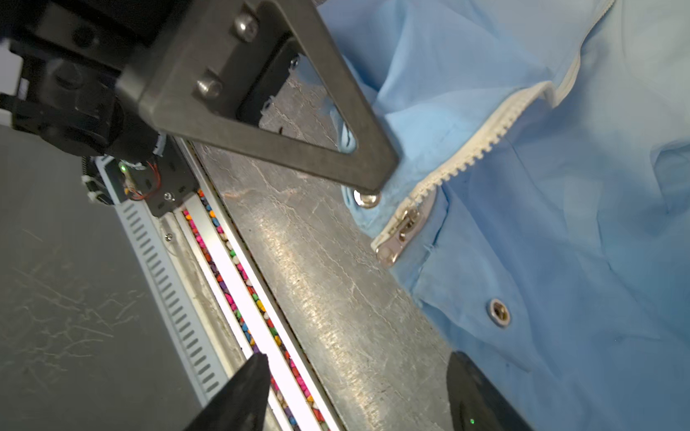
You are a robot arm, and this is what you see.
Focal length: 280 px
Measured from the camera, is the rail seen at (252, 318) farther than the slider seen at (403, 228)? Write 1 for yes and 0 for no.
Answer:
1
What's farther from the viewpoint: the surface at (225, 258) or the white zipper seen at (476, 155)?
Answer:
surface at (225, 258)
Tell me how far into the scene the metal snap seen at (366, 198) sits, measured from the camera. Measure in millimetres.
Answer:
100
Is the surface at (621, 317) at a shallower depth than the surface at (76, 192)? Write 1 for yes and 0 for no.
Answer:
1
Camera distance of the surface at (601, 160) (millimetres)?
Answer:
267
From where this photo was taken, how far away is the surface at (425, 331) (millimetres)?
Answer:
311
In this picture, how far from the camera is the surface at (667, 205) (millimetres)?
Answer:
244
